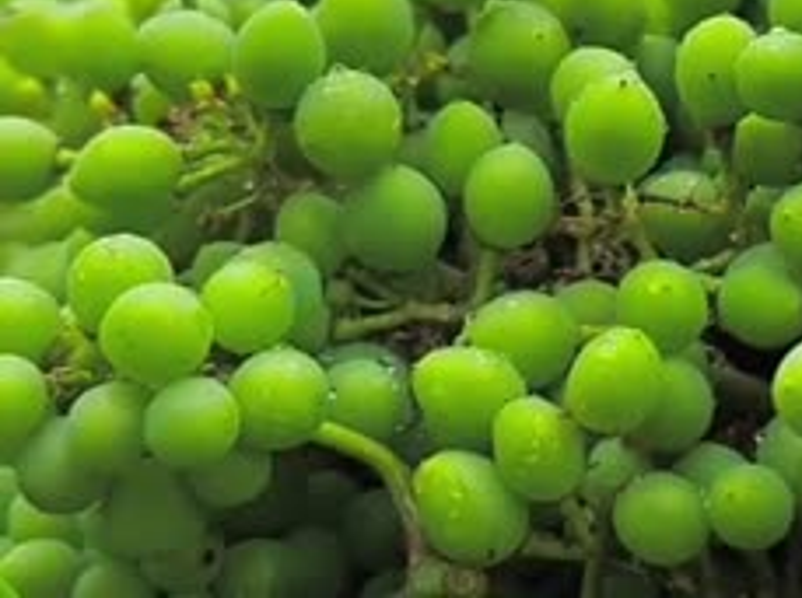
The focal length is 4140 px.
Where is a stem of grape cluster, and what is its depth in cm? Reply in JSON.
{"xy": [383, 473], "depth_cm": 43.5}
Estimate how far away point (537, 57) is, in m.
0.463
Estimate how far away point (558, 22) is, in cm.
46.7
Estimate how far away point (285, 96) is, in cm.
45.1
